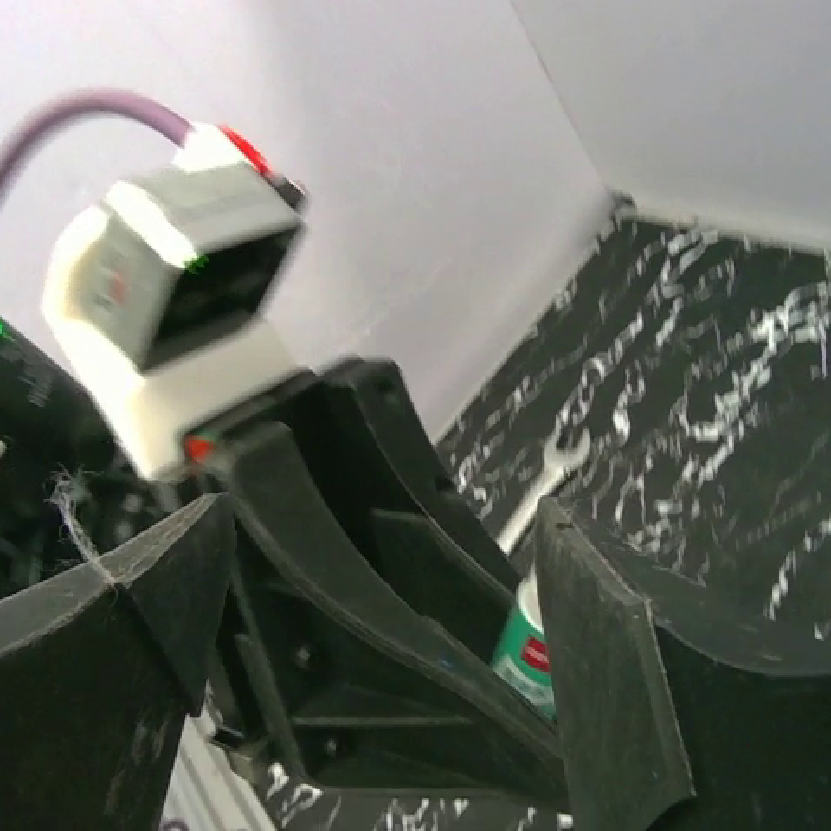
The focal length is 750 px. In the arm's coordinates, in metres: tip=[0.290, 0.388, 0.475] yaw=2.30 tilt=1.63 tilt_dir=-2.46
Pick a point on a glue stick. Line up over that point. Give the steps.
Glue stick: at (527, 650)
Going straight down, the gripper lands at: (504, 624)
Offset right in the picture ≈ 0.005 m
Offset up in the picture ≈ -0.008 m
Picture right, in the arm's axes = (cos(yaw), sin(yaw)) = (cos(2.30), sin(2.30)) = (-0.666, 0.746)
Picture up, in the arm's axes = (-sin(yaw), cos(yaw)) = (-0.746, -0.666)
Move = offset right · picture right + offset up · picture up = 0.005 · (-0.666, 0.746) + (-0.008) · (-0.746, -0.666) = (0.003, 0.009) m
Target = tip + move = (0.290, 0.388) + (0.003, 0.009) = (0.293, 0.397) m
Distance to move = √(0.003² + 0.009²) = 0.009 m
Lined up before the move (within 0.02 m)? 0.009 < 0.02, so yes
